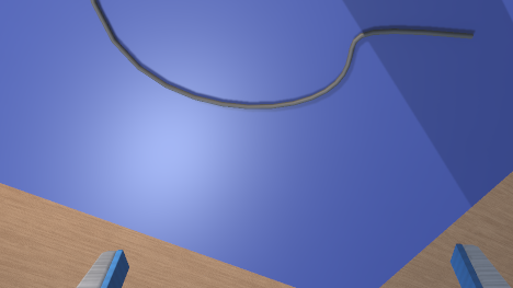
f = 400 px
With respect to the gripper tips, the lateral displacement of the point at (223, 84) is six centimetres to the left.
